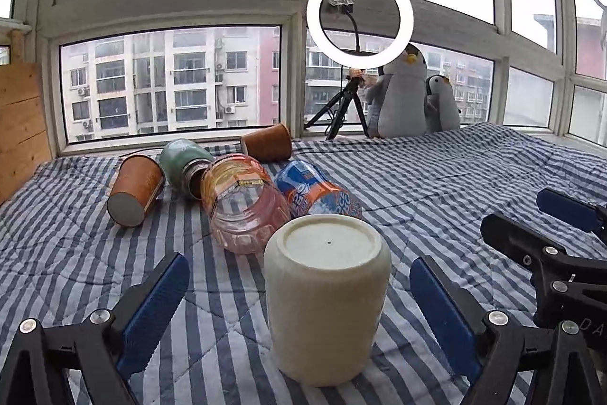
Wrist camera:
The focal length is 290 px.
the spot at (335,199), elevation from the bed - 55 mm
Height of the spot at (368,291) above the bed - 84 mm
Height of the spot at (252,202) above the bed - 57 mm
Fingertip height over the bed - 105 mm
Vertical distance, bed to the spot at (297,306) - 74 mm
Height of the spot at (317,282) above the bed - 91 mm
